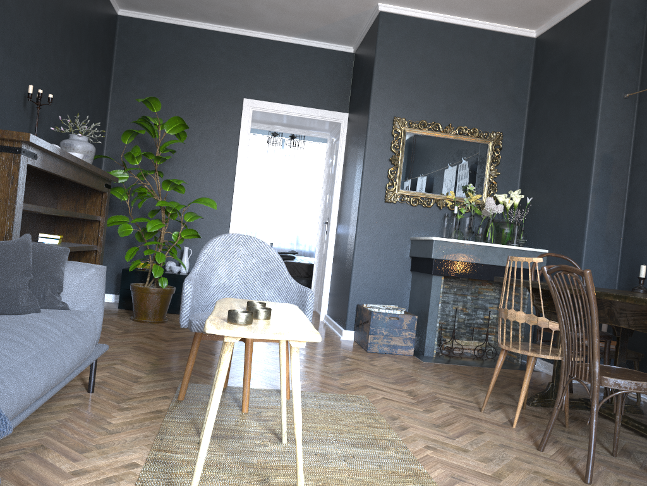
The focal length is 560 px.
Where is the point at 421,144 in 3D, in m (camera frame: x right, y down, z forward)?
(0.88, -0.97, 5.07)

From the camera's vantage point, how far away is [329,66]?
6.10 m

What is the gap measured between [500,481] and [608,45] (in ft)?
11.4

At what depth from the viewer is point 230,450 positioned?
6.78 ft

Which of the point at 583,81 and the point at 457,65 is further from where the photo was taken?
the point at 457,65

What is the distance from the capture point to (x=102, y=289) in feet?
8.34

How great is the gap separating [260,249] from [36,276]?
1.10 metres

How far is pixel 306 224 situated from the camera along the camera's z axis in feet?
34.8

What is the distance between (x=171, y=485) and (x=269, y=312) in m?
0.62

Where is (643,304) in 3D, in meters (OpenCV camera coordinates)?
(1.23, 0.20, 2.16)

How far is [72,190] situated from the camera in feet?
14.5

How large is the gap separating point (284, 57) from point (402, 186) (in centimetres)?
211

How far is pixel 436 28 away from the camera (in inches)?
200

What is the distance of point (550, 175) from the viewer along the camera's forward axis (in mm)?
4716

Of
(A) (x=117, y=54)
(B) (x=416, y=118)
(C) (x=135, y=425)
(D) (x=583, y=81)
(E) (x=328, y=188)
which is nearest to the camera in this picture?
(C) (x=135, y=425)

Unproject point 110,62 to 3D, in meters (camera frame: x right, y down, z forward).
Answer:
(-2.16, -1.92, 5.67)

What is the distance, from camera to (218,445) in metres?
2.10

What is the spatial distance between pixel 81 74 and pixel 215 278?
9.82 ft

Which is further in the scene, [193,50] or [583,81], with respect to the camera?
[193,50]

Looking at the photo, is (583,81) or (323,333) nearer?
(583,81)

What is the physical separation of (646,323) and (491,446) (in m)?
0.87

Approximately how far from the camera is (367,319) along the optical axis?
4558 millimetres

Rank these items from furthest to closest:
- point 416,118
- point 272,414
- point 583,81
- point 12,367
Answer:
point 416,118 → point 583,81 → point 272,414 → point 12,367
